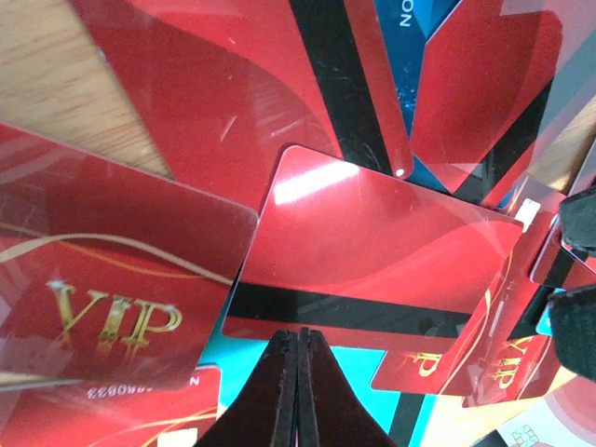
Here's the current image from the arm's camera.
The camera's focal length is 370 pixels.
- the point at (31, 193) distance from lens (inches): 3
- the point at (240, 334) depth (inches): 4
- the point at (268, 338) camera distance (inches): 4
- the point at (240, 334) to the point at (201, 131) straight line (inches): 2
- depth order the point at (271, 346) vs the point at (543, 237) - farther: point at (543, 237)
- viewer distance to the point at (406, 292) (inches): 4
